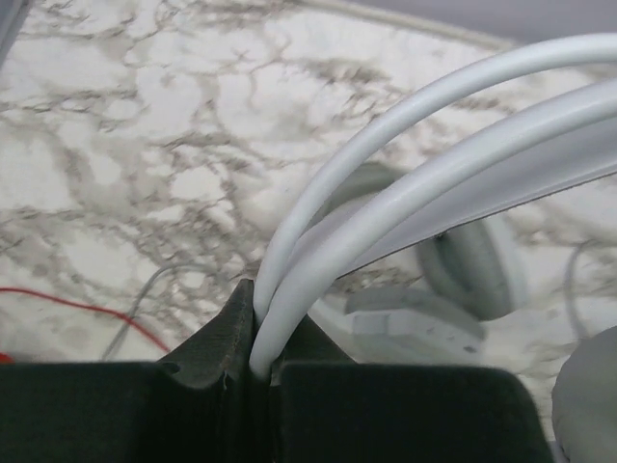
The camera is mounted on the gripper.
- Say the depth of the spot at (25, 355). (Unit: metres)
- Around 0.387 metres.
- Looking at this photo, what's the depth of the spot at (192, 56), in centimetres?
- Around 47.8 centimetres.
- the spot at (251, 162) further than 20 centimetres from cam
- Yes.
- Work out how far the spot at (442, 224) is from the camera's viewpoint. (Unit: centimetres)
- Around 9.3 centimetres.
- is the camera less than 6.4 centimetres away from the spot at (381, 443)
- Yes.
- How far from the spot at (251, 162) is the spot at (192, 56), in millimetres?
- Around 151 millimetres.
